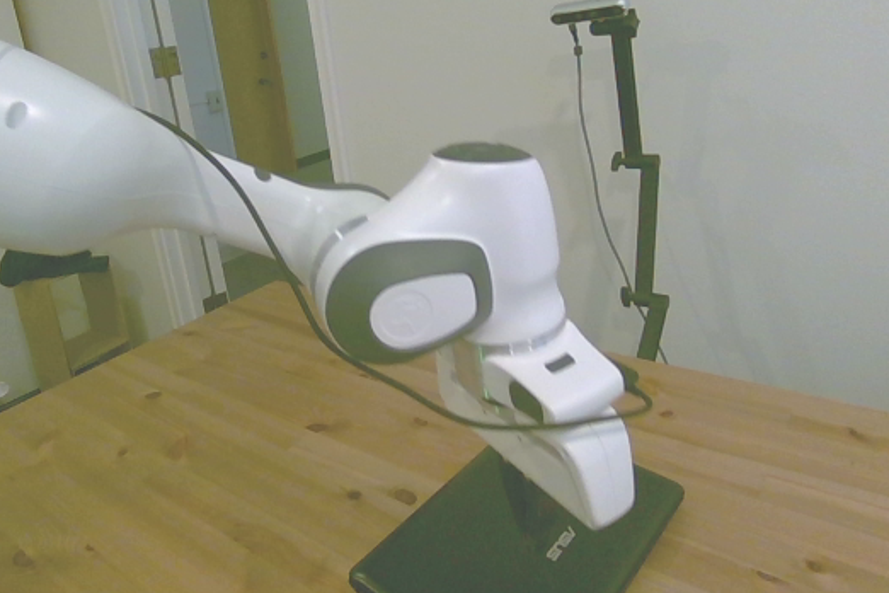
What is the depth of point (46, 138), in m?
0.343
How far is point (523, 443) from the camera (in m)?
0.500
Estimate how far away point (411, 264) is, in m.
0.413
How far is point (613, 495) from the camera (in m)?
0.439
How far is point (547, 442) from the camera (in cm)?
47.3
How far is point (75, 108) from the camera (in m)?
0.357
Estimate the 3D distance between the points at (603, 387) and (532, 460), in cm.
9.6
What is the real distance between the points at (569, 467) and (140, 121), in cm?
35.7
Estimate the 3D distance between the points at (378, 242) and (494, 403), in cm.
16.7
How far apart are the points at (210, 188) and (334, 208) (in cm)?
9.3
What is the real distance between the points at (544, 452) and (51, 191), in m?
0.364
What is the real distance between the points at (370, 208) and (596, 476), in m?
0.233
